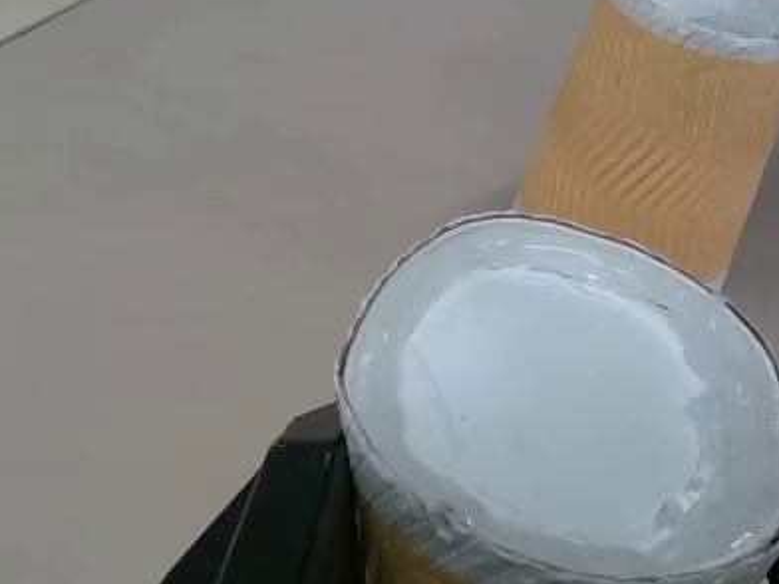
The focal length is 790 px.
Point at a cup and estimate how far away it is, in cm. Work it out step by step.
Pixel: (654, 147)
Edges: (569, 69), (769, 147)
Apparent span = sqrt((769 - 569)^2 + (147 - 69)^2) = 215 px
True span: about 5.4 cm
Distance from the camera = focal length * true span / apparent span = 790 * 5.4 / 215 = 19.8 cm
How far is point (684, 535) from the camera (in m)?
0.073
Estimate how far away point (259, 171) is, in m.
0.243
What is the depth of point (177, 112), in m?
0.259
